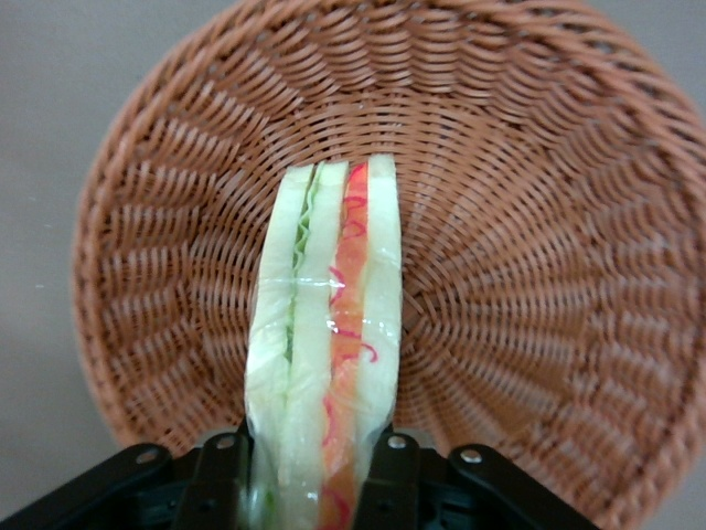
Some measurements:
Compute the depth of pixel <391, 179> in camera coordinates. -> I'd say 164mm.
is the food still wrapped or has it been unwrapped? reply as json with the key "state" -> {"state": "wrapped"}
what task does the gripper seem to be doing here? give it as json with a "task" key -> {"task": "moving a sandwich into or out of a wicker basket"}
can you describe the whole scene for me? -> a black gripper is holding a sandwich in clear plastic wrap over a round, brown wicker basket. the sandwich has white bread with green and orange-red layers showing. the basket looks otherwise empty and sits on a plain grey surface.
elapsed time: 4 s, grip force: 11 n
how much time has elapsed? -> 4 s
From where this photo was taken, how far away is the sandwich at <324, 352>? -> I'd say 133mm.
